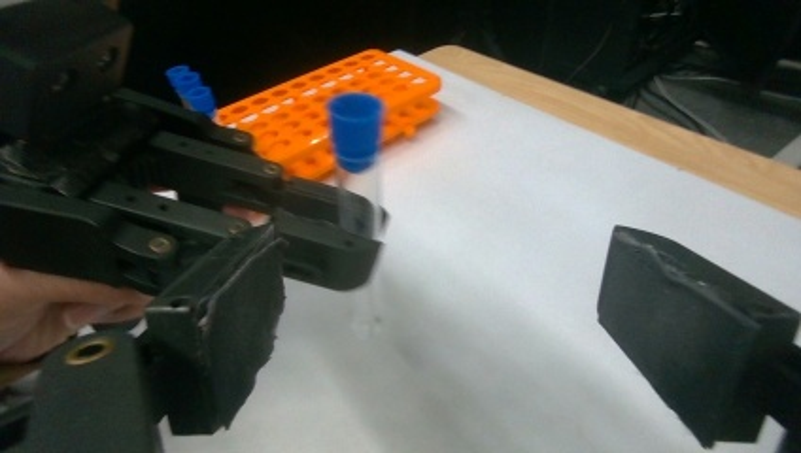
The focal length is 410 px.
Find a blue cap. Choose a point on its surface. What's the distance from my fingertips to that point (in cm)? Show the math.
Where the fingertips would meet: pixel (432, 249), depth ≈ 11.2 cm
Blue cap: pixel (354, 108), depth ≈ 11.4 cm
Forward = object depth - fingertip depth = 11.4 - 11.2 = 0.2 cm
Right of the fingertips ≈ -2.1 cm
Down from the fingertips ≈ -3.9 cm
Total distance = √(forward² + right² + down²) = √(0.2² + (-2.1)² + (-3.9)²) = 4.4 cm
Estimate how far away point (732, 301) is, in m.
0.063
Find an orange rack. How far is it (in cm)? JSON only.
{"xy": [282, 114], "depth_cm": 39.1}
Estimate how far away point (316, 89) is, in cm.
41.8
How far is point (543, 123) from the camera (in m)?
0.419
